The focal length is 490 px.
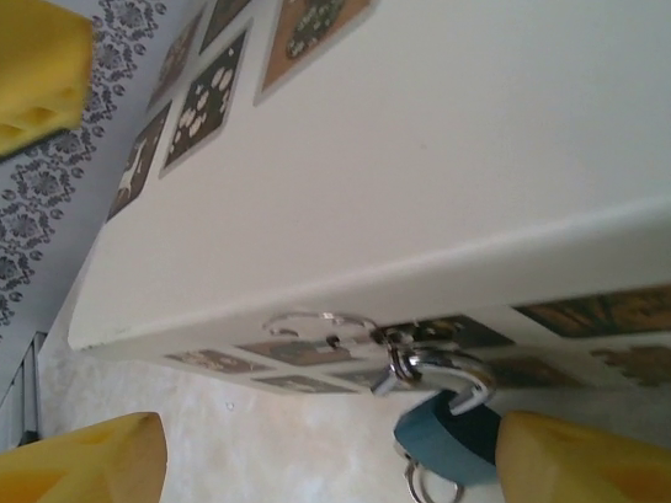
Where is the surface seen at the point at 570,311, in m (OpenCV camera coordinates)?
(0.032, 0.008, 0.067)

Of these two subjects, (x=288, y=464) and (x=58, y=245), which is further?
(x=58, y=245)

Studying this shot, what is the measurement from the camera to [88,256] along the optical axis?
0.62 m

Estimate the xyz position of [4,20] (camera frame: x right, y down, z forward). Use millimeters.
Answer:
(-93, -65, 133)

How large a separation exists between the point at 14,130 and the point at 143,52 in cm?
54.5

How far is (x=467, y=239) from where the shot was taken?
0.05 meters

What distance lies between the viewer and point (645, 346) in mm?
77

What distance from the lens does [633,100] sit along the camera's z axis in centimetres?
4.5

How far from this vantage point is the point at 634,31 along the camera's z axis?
0.155 feet

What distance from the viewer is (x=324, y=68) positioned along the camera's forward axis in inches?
3.50

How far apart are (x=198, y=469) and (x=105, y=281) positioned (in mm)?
120

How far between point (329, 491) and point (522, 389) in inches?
3.01

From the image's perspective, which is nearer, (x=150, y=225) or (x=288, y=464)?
(x=150, y=225)

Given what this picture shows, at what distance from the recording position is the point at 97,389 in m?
0.37

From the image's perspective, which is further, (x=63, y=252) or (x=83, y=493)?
(x=63, y=252)

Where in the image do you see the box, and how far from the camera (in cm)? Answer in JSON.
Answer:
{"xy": [489, 101], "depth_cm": 5.7}

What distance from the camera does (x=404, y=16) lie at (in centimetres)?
7.5

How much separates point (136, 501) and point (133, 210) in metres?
0.10
